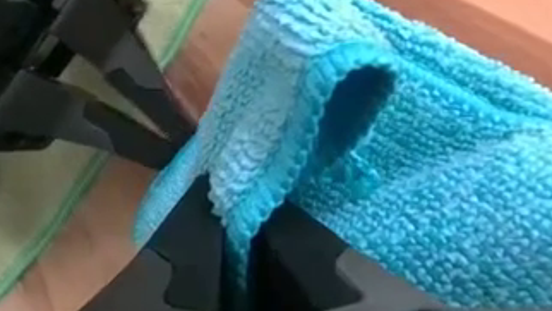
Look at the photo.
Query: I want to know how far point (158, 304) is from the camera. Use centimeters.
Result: 6.1
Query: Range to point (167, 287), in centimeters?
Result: 6.5
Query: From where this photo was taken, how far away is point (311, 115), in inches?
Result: 3.4
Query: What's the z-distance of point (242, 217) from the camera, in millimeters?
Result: 86
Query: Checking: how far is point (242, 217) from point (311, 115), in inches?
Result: 0.7
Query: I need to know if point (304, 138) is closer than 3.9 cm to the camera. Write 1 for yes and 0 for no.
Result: 0
